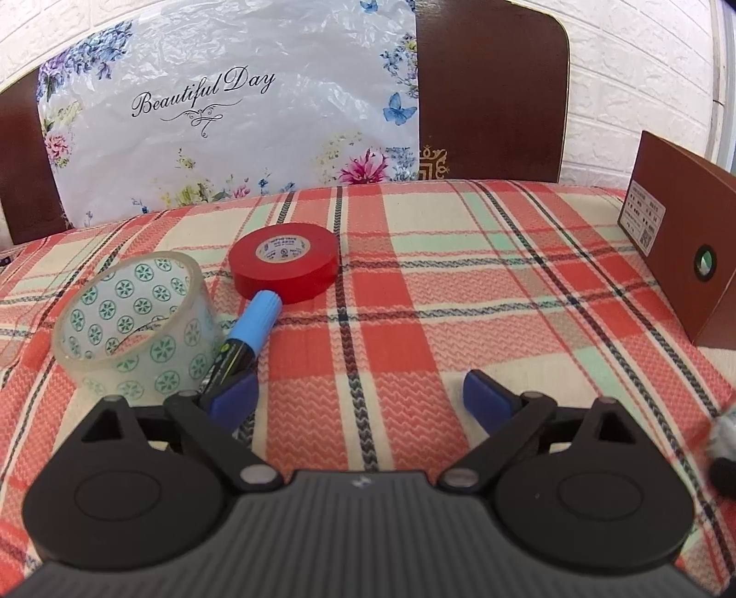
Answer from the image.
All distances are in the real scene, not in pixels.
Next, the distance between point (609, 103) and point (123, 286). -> ~606 mm
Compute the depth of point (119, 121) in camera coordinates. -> ~285 mm
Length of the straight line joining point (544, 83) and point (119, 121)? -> ~505 mm
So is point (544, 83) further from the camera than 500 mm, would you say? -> no
